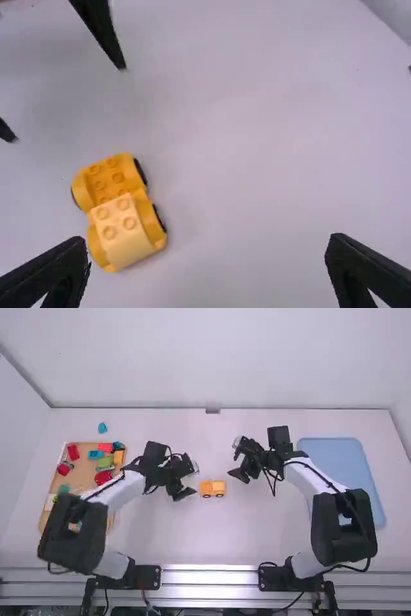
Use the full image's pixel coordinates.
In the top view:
**Question:** pixel 162,141 further than 20 inches from cam
**Answer:** No.

**Question:** Of the lighter block located at 123,227 and pixel 394,163, which sits deeper in the scene?
**Answer:** Pixel 394,163.

**Question:** What's the range from the camera to pixel 204,126? Round it.
**Answer:** 11 inches.

**Question:** i need the depth for pixel 33,96
Round it.
**Answer:** 11 inches.

**Question:** From where this photo was taken, how far away is pixel 381,44? Round it.
**Answer:** 13 inches.

**Question:** I need to know if pixel 219,275 is closer than 10 inches to the camera.
**Answer:** Yes.

